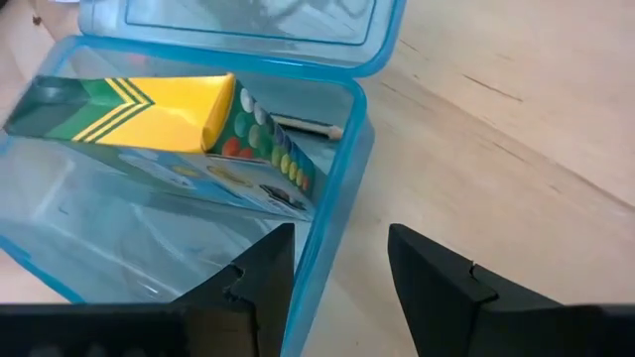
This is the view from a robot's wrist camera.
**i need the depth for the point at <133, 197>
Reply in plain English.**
The camera is 19.8 centimeters from the point at <133, 197>.

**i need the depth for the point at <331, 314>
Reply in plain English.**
The camera is 13.4 centimeters from the point at <331, 314>.

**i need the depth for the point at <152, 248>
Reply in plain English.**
The camera is 18.1 centimeters from the point at <152, 248>.

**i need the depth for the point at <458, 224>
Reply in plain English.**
The camera is 12.6 centimeters from the point at <458, 224>.

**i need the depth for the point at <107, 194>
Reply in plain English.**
The camera is 20.9 centimeters from the point at <107, 194>.

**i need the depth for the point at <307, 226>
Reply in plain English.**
The camera is 14.8 centimeters from the point at <307, 226>.

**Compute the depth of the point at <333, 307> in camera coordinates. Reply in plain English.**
Depth: 13.5 centimeters.

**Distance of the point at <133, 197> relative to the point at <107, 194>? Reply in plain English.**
They're about 2.5 centimeters apart.

